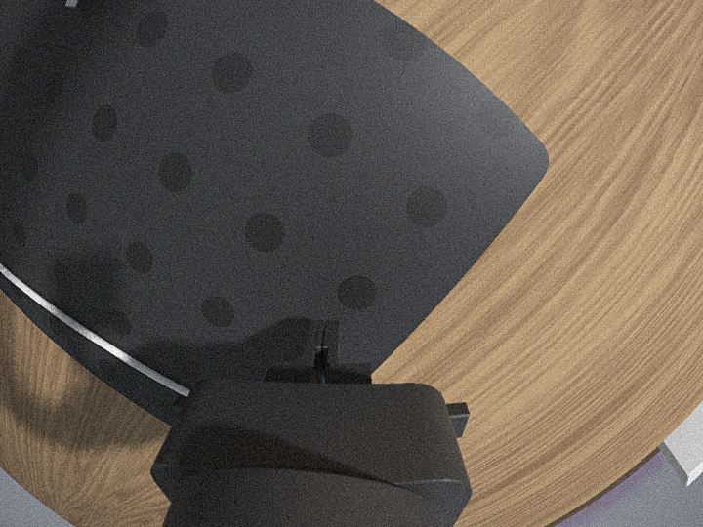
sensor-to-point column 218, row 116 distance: 110 mm
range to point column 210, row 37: 97 mm
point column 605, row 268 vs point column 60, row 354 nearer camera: point column 605, row 268
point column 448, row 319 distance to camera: 147 mm
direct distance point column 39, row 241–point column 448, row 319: 231 mm
